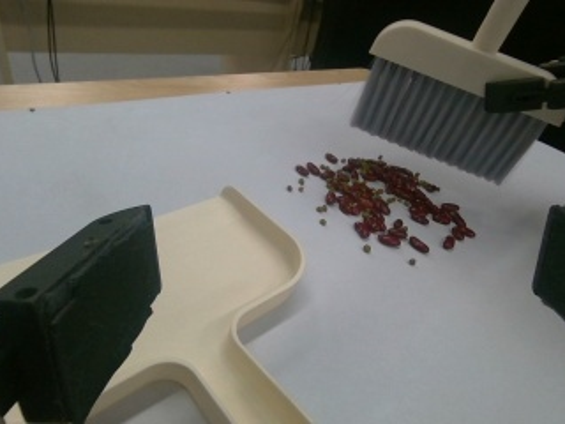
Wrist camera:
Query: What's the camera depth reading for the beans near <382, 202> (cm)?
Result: around 32.6 cm
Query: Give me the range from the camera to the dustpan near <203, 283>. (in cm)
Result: around 22.2 cm
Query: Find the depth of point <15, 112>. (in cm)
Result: around 33.4 cm
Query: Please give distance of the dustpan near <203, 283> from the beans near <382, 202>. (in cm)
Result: around 17.4 cm
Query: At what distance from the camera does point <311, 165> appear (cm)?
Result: around 35.3 cm
